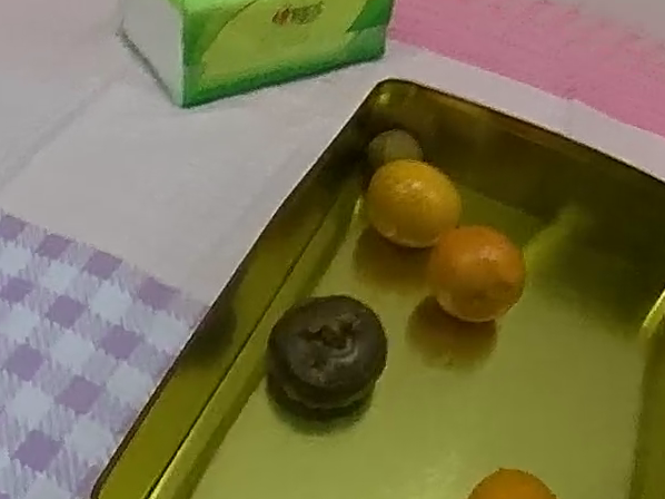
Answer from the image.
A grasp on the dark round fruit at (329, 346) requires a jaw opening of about 1.6 inches.
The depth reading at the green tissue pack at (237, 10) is 12.4 inches.
